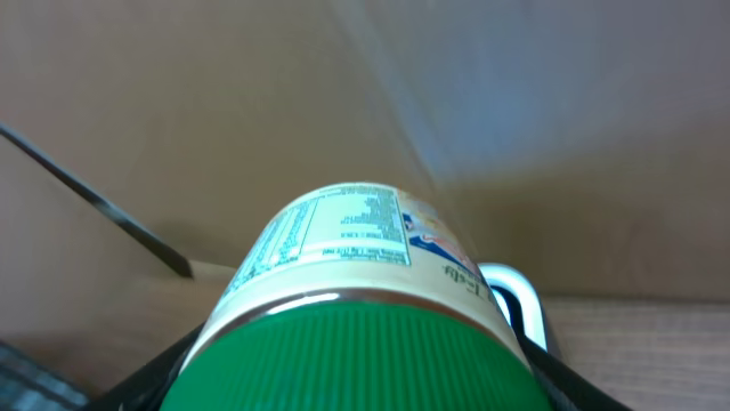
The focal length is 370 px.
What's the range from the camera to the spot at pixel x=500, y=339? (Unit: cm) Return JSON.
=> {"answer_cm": 7}
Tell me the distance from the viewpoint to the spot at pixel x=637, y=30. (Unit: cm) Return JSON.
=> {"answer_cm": 13}
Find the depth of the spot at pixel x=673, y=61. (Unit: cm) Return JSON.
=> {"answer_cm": 13}
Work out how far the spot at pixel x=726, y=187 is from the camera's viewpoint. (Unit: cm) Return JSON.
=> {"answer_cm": 16}
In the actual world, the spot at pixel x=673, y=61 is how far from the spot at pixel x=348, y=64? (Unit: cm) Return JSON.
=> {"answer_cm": 14}
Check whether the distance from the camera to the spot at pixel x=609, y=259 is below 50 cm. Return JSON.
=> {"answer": true}
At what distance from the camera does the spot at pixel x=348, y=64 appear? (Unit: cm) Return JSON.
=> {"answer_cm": 19}
